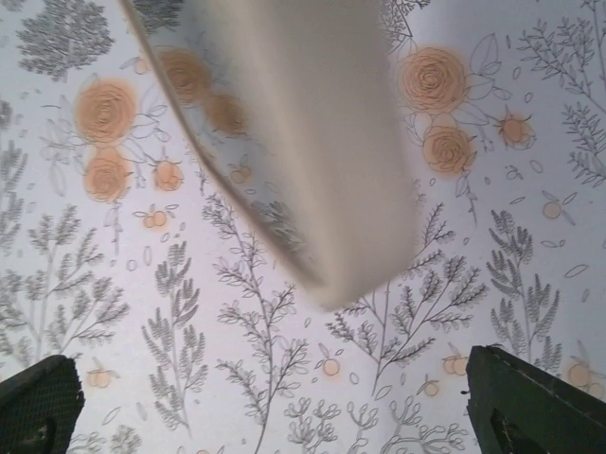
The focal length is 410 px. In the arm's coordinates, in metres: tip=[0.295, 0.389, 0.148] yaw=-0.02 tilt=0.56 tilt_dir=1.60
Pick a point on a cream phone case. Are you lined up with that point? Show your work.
Cream phone case: at (320, 33)
Going straight down, the gripper lands at: (287, 318)
Error right in the picture ≈ 0.021 m
Error up in the picture ≈ 0.167 m
Picture right, in the arm's axes = (cos(yaw), sin(yaw)) = (cos(-0.02), sin(-0.02)) = (1.000, -0.020)
Picture up, in the arm's axes = (-sin(yaw), cos(yaw)) = (0.020, 1.000)
Move = error right × picture right + error up × picture up = 0.021 × (1.000, -0.020) + 0.167 × (0.020, 1.000) = (0.024, 0.167) m
New position = tip + move = (0.295, 0.389) + (0.024, 0.167) = (0.319, 0.556) m
Length of the move = √(0.024² + 0.167²) = 0.169 m
Lined up (within 0.02 m)? 0.169 ≥ 0.02, so no
